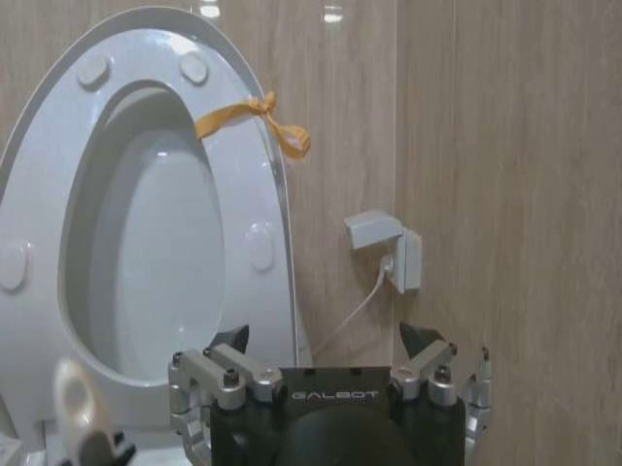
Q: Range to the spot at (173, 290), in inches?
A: approximately 17.0 in
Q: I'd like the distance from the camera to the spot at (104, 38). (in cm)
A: approximately 43.1 cm
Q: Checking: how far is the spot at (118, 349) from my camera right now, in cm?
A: approximately 40.4 cm
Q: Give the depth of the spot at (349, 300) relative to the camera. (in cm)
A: approximately 66.8 cm
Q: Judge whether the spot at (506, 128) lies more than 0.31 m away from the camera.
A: yes
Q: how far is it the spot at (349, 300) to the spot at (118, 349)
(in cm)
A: approximately 42.6 cm
